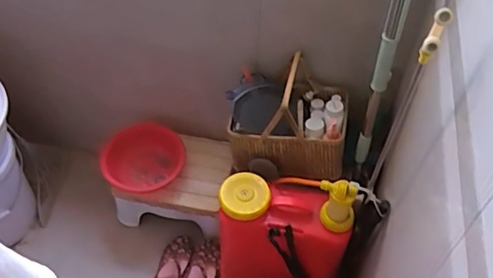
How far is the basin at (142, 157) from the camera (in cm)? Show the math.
Edge pixels: (99, 157), (186, 157)
Physical size ≈ 26.0 cm
Size in pixels = 186 − 99 = 87 px
Focal length ≈ 490 px
Depth = focal length × physical size ÷ size in pixels = 490 × 26.0 ÷ 87 = 146.4 cm
